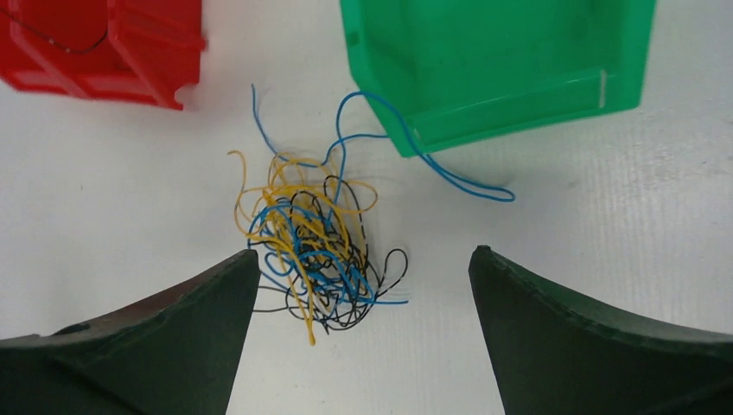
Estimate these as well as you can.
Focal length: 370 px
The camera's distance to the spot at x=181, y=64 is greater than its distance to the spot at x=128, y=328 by 231 mm.
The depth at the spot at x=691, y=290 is 195 mm.
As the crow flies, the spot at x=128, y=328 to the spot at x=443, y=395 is 239 mm.
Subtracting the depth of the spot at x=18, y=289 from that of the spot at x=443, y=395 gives -244 mm.
